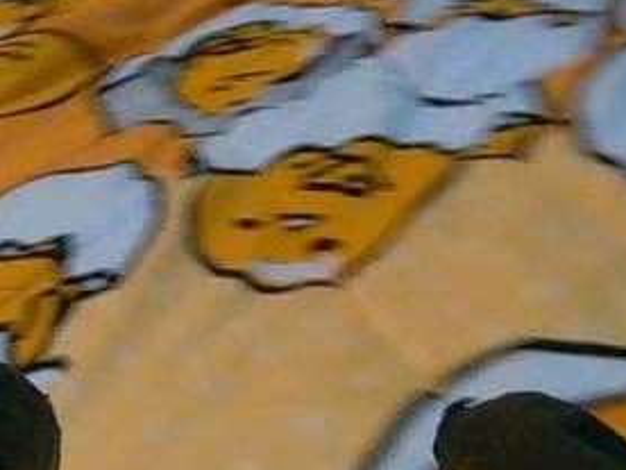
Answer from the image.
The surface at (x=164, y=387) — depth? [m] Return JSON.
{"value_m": 0.349}
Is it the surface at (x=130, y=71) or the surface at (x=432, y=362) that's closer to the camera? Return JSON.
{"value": "surface at (x=432, y=362)"}
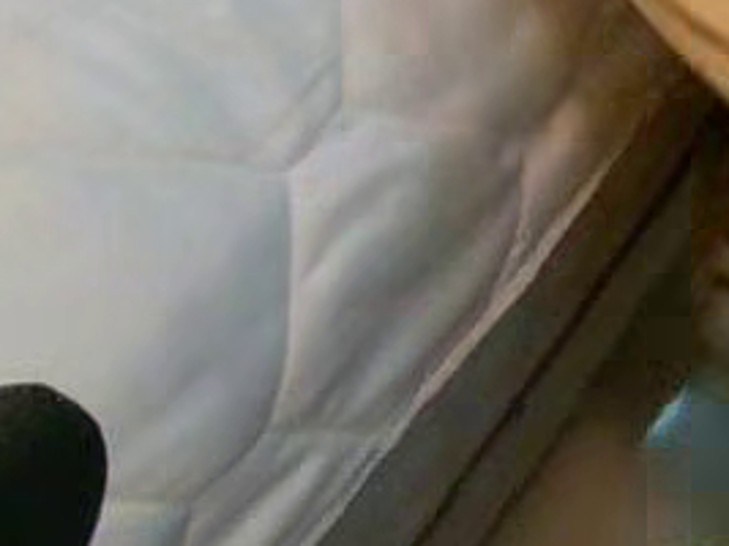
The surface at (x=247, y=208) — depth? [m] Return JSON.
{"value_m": 0.346}
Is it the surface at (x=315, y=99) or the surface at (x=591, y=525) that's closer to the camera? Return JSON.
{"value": "surface at (x=315, y=99)"}
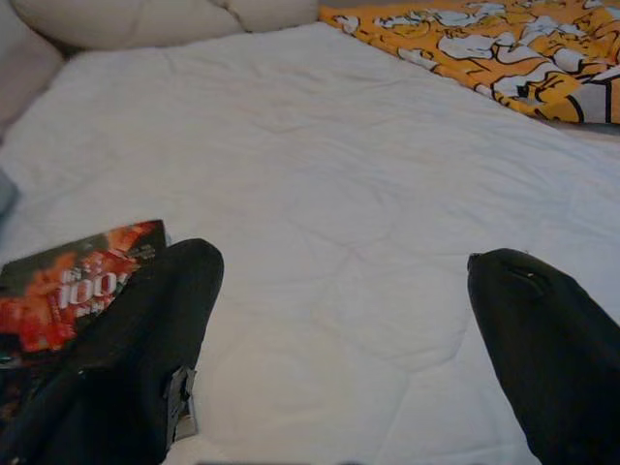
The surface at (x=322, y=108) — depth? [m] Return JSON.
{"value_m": 0.626}
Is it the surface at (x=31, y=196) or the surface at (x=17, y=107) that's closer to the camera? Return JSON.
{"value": "surface at (x=31, y=196)"}
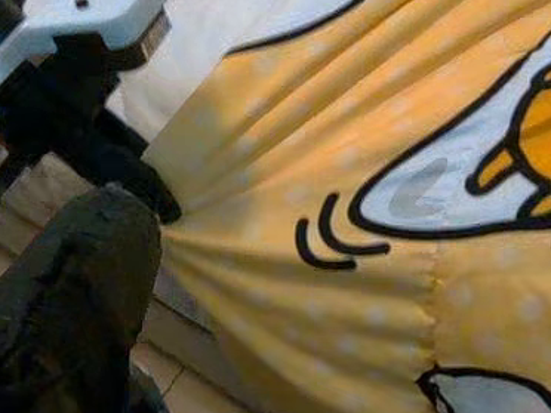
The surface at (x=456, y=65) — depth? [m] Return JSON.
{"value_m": 0.279}
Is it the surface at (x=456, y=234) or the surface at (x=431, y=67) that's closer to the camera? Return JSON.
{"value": "surface at (x=456, y=234)"}
